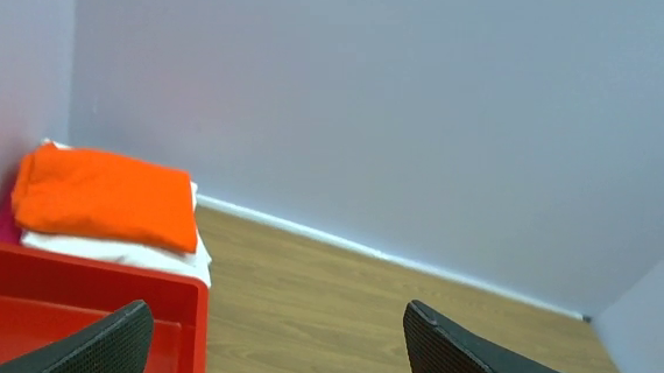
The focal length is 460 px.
[request] In a list sorted by increasing x-coordinate, would an object exactly at the image centre come after or before the orange cloth near column 83, row 192?
[reply] after
[request] Sweeping your eyes across from the right edge, would the orange cloth near column 83, row 192 be seen before or after the midpoint?
[reply] after
